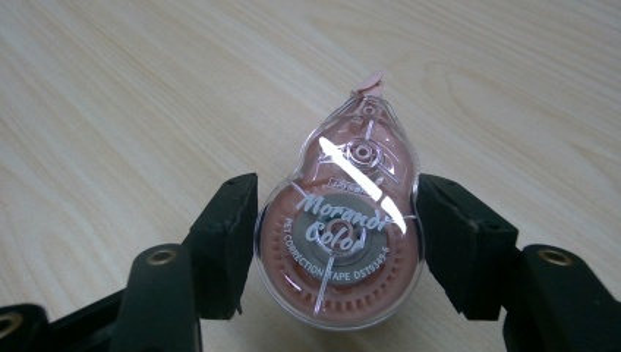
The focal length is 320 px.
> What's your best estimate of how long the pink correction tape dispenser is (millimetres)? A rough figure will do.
59
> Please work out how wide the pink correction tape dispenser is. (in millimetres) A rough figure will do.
41
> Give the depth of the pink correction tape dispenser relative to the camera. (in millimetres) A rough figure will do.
79
